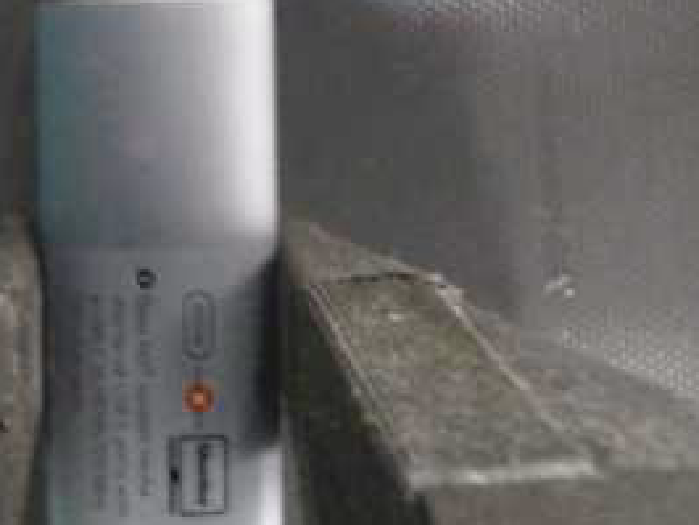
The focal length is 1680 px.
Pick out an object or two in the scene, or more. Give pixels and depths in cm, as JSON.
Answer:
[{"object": "hub", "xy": [162, 362], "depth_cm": 15.1}]

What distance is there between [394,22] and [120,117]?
1.77 inches

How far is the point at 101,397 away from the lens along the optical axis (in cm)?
15.1

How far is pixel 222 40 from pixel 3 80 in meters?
0.043

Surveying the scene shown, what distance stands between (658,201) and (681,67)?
0.015 m

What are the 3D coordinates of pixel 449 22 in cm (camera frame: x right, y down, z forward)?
(1.1, -2.6, 18.5)

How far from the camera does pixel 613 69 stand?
18.6 cm

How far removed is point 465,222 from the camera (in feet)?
0.611

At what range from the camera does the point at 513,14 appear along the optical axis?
0.609ft

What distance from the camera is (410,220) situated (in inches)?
7.32

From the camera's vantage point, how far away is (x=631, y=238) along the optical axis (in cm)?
18.7

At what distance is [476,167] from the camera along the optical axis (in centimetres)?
18.6

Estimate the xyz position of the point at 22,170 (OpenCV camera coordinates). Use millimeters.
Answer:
(-37, -10, 186)

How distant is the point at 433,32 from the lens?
185 millimetres

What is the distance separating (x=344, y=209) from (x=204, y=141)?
37 mm
